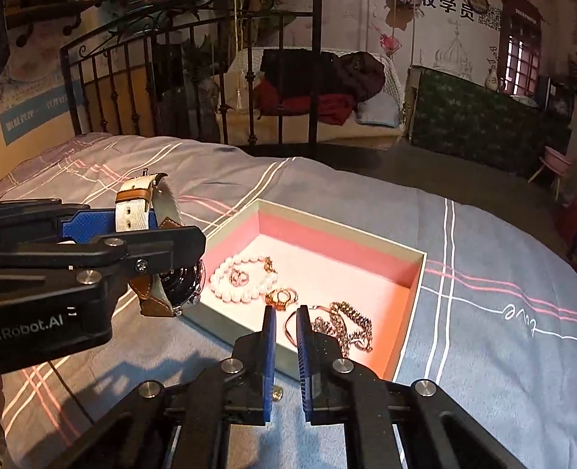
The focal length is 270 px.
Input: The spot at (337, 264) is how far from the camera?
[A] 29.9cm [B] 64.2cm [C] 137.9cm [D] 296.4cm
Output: A
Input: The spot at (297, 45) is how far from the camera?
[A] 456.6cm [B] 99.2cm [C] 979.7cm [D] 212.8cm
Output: D
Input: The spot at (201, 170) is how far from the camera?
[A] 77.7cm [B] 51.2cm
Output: B
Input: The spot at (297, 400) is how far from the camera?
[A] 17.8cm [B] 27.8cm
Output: A
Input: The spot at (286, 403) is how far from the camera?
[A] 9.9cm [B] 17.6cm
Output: B
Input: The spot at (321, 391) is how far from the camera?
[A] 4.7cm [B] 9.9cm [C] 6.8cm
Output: C
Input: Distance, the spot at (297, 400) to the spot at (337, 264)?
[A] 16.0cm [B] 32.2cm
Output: A
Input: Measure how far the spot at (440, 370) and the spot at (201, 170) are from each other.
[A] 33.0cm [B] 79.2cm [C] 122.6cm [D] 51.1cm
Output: D
